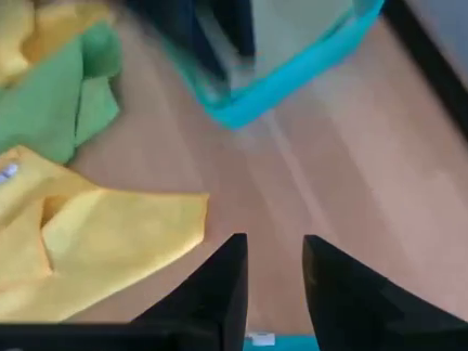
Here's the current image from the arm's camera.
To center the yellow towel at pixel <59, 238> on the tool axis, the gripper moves 19.7 centimeters to the left and 10.6 centimeters down.
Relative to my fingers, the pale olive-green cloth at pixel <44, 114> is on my left.
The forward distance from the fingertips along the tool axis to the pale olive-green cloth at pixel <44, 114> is 27.8 centimeters.
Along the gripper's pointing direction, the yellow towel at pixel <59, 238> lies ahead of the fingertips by 21.1 centimeters.
